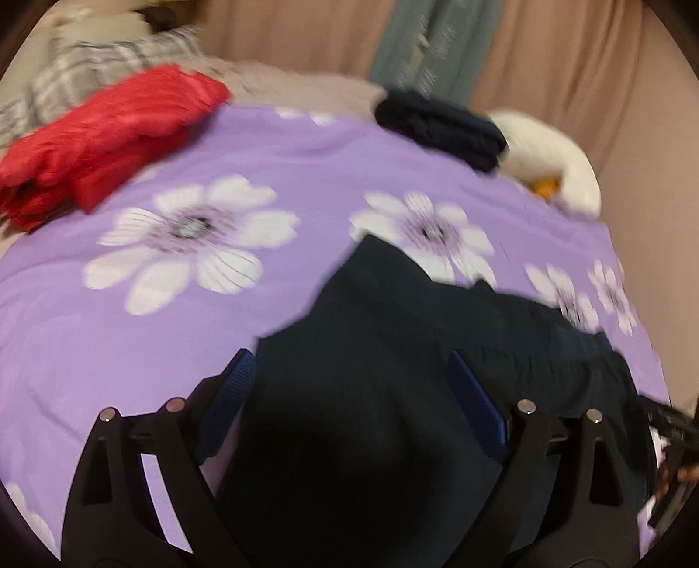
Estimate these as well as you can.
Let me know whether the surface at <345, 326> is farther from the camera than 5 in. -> Yes
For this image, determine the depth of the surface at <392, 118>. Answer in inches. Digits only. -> 21.8
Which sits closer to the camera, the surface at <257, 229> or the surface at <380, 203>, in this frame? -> surface at <257, 229>
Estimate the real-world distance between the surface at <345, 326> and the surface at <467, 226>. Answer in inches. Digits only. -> 14.1
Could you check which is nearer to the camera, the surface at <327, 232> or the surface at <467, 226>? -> surface at <327, 232>
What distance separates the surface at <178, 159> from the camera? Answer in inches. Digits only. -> 15.2
